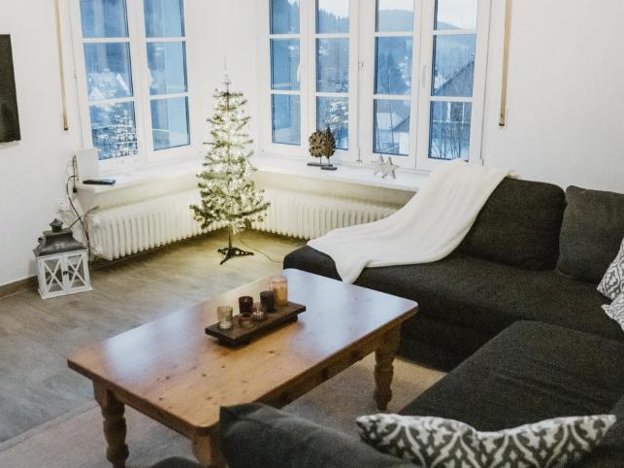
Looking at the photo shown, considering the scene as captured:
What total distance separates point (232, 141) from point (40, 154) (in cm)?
159

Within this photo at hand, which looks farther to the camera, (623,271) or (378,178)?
(378,178)

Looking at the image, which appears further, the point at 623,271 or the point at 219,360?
the point at 623,271

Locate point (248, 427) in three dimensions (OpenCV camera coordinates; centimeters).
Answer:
(-13, 41, 148)

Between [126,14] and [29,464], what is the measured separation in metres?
3.47

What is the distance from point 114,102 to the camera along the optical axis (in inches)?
202

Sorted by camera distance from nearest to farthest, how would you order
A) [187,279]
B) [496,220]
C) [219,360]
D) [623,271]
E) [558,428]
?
[558,428] < [219,360] < [623,271] < [496,220] < [187,279]

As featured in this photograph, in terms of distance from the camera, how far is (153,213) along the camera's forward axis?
5277 millimetres

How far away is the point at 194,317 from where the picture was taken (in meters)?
2.99

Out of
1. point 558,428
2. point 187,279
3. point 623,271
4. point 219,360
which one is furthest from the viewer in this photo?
point 187,279

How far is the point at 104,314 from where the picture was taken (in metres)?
4.31

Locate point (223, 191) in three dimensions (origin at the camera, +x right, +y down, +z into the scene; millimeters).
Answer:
(-666, -317, 5264)

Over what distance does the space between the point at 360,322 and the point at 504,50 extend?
243cm

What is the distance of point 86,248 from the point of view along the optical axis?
4782mm

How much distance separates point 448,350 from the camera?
347cm

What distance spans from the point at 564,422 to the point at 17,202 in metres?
4.02

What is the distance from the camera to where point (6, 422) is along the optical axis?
3.08 metres

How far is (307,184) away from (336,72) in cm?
91

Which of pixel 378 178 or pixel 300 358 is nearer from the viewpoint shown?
pixel 300 358

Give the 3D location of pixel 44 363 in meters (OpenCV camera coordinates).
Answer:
(-1.41, 0.68, 3.64)

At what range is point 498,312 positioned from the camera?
10.7 feet

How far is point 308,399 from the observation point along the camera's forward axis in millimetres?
3251

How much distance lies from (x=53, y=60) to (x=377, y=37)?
2.28m
